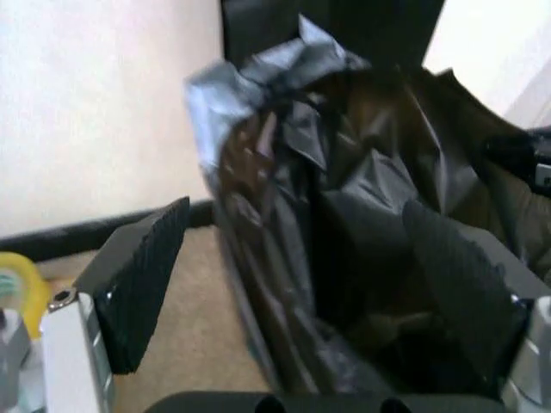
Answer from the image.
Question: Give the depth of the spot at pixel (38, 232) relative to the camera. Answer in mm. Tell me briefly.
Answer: The distance between the lens and the spot at pixel (38, 232) is 447 millimeters.

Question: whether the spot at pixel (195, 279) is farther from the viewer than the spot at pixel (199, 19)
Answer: Yes.

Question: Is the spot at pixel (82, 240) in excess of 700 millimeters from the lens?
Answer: No.

